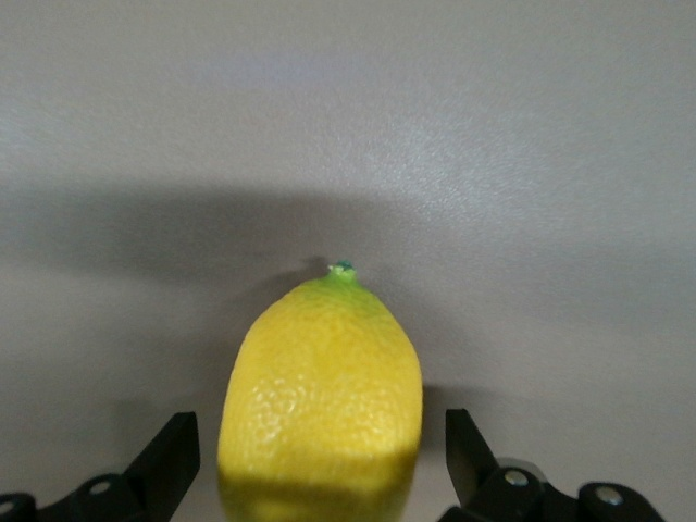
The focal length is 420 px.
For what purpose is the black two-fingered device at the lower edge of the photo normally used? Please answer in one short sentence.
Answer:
It is normally used to grasp and hold objects.
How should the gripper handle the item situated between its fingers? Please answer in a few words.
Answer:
Grip gently around its sides.
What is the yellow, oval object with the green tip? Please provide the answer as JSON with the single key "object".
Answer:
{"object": "lemon"}
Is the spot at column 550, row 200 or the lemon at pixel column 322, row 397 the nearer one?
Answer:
the lemon at pixel column 322, row 397
